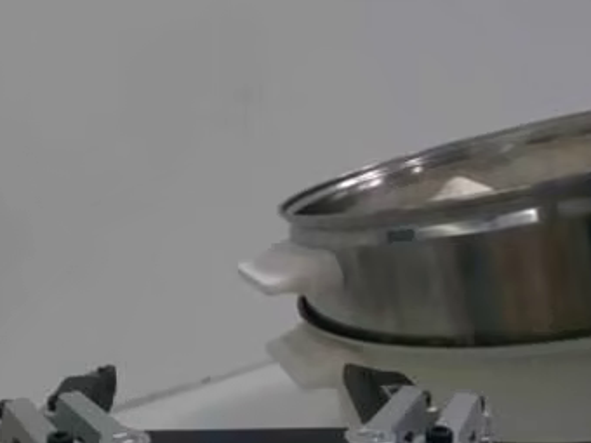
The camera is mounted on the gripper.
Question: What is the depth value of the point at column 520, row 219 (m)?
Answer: 0.277 metres

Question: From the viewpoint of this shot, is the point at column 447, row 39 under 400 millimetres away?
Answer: no

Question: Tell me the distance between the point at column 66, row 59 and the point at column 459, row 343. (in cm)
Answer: 52.0 centimetres

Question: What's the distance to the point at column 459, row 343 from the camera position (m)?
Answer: 0.290 metres

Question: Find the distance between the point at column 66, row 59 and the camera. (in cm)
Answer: 61.2 centimetres

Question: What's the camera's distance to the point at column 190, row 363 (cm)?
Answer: 69.3 centimetres

